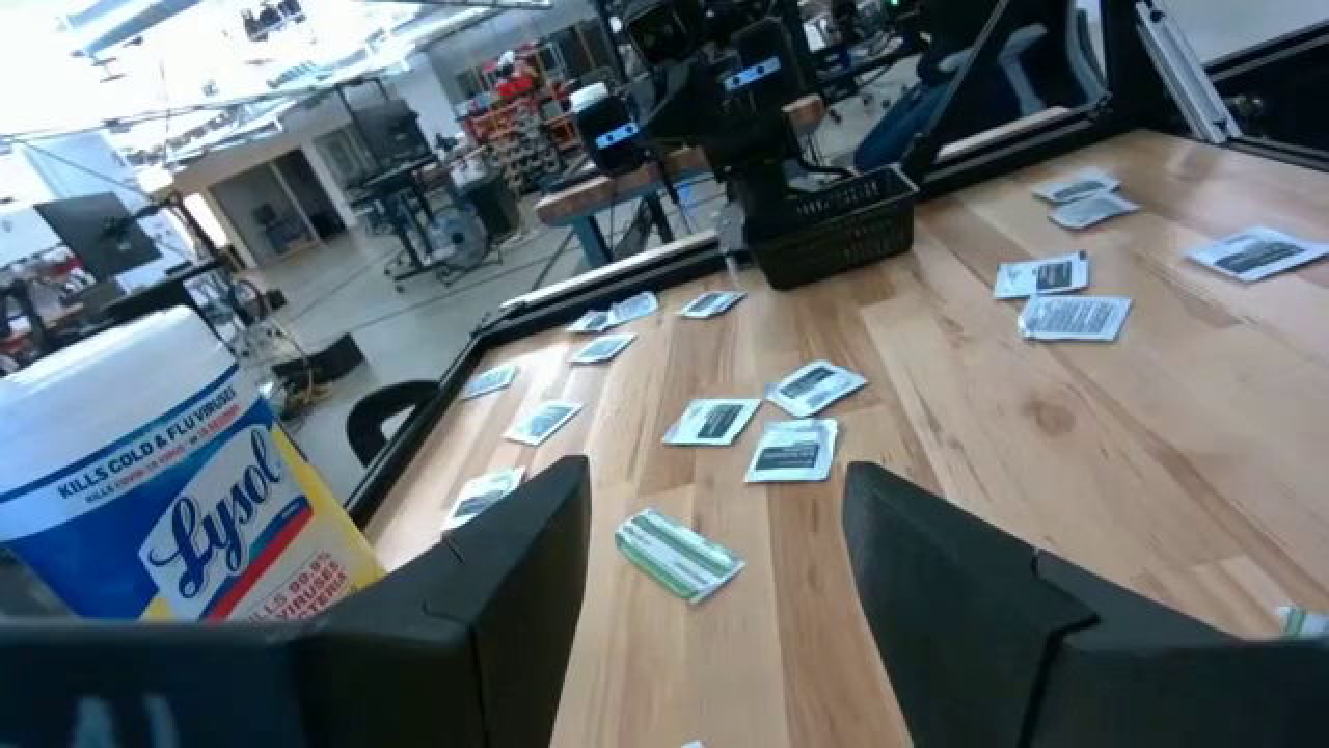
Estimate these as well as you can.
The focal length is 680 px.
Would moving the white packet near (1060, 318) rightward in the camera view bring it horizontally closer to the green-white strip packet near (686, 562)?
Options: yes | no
no
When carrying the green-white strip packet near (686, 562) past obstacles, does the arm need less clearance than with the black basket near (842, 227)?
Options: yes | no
yes
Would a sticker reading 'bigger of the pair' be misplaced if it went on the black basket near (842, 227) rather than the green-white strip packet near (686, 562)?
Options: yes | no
no
